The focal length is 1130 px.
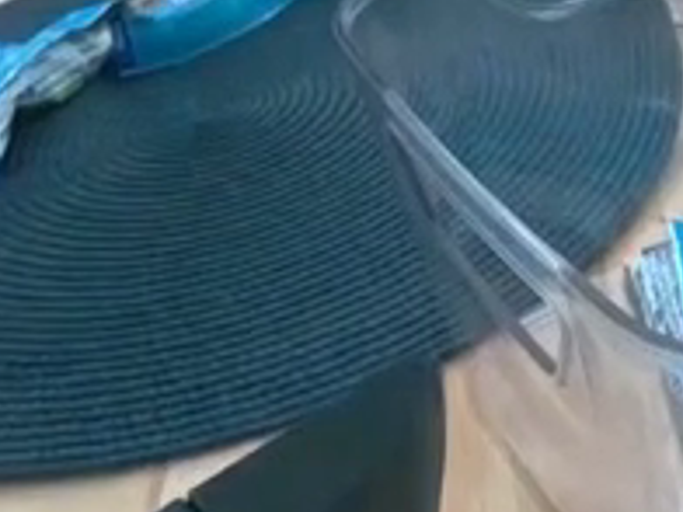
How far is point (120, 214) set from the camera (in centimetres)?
41.3

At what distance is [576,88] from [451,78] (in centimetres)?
5.2

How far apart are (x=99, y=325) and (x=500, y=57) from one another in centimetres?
17.9

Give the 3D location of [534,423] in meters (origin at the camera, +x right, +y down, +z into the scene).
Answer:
(0.050, 0.043, 0.287)

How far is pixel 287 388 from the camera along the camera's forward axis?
12.65 inches

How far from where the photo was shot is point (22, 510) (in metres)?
0.312

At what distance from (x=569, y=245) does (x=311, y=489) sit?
269 mm

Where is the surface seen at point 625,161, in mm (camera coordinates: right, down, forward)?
(94, -31, 365)

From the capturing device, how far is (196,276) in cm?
37.4

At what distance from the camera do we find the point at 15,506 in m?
0.314

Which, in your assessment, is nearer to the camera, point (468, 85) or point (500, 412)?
point (500, 412)

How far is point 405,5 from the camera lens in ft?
0.857

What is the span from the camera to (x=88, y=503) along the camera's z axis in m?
0.308

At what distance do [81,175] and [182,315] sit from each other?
10.6cm

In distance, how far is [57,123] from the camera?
1.574ft

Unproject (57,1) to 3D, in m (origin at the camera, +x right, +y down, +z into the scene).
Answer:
(-0.136, -0.127, 0.595)

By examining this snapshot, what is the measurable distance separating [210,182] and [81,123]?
0.084 meters

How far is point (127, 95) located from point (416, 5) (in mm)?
246

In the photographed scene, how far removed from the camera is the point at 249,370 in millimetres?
331
